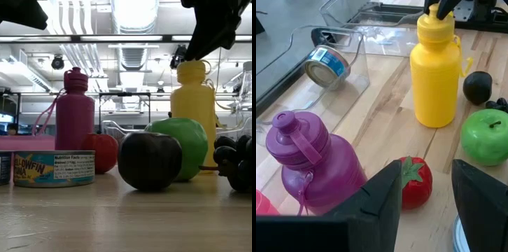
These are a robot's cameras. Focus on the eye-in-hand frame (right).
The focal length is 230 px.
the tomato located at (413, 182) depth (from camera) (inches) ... 10.8
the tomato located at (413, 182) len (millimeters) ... 62
